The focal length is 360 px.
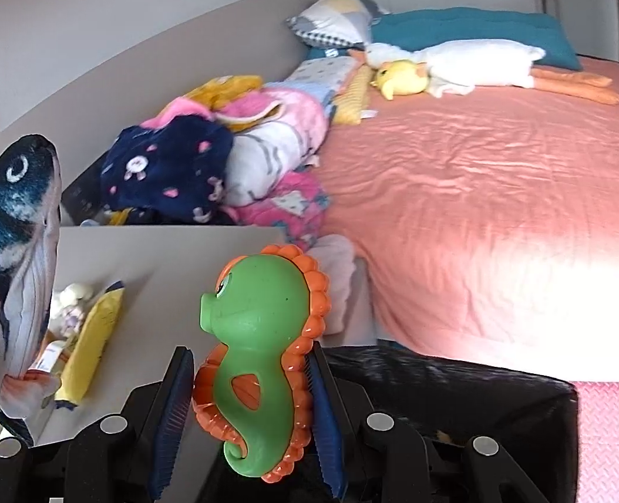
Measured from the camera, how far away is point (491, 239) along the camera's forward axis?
68.5 centimetres

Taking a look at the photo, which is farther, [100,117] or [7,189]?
[100,117]

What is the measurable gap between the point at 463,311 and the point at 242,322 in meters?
0.751

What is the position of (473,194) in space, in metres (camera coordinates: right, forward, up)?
(0.388, 0.779, 0.133)

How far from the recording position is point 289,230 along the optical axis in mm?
669

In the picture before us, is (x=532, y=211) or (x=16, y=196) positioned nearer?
(x=16, y=196)

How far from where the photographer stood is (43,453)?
56 millimetres

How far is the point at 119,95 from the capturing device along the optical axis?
2.238 feet

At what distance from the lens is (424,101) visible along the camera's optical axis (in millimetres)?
1167

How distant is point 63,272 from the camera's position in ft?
1.411

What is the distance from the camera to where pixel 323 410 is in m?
0.089

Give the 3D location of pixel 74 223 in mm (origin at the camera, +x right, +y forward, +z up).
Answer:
(-462, 606, 61)

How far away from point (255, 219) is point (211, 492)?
49.7cm

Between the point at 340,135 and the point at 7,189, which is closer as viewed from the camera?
the point at 7,189

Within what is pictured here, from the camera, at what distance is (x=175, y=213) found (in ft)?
1.859

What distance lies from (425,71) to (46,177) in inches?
53.93

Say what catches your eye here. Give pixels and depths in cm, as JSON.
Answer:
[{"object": "yellow packet", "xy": [94, 340], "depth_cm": 29.3}, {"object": "fish", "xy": [0, 246], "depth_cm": 11.2}]

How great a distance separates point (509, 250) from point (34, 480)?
0.778 m
